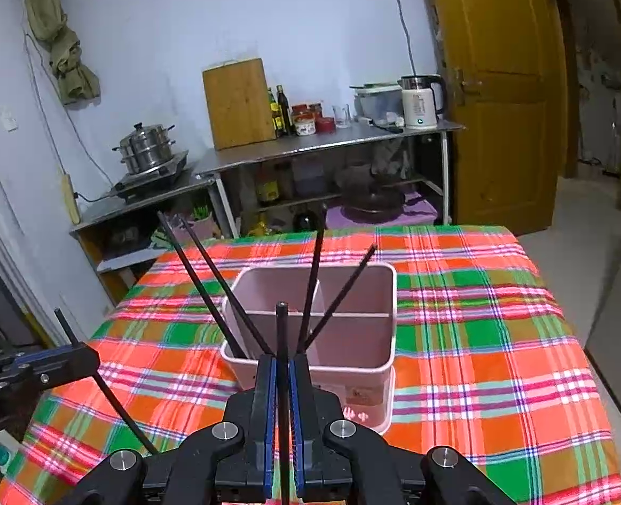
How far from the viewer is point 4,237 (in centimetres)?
86.0

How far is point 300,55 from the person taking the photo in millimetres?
1483

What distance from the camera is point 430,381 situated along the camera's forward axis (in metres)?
0.325

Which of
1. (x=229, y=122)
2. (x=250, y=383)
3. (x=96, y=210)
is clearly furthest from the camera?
(x=229, y=122)

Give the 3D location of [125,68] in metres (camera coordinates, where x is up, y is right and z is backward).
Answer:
(1.015, -0.940, -1.345)

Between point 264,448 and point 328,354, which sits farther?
point 328,354

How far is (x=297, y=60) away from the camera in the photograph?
1.493 m

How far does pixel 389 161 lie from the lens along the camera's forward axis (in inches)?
65.95

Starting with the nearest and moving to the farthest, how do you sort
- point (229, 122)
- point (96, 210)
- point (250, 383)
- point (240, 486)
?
point (240, 486), point (250, 383), point (96, 210), point (229, 122)

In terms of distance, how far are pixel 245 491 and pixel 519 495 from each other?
11.40 inches

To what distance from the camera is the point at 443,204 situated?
1515 millimetres

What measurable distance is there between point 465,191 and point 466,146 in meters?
0.235

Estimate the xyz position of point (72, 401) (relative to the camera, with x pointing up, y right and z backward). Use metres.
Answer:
(-0.213, -0.348, -0.352)

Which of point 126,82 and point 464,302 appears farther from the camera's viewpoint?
point 126,82

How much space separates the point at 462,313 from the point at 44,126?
5.593 ft

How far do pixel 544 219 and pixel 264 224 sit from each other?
181.0cm

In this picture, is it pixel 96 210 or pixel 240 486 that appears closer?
pixel 240 486

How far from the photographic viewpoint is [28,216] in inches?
37.69

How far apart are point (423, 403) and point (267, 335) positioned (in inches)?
7.05

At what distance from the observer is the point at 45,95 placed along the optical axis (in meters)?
1.068

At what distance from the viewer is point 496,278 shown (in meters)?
0.435

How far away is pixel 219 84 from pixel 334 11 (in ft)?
2.384

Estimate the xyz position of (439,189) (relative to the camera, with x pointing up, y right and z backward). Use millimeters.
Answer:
(318, 646, -1534)
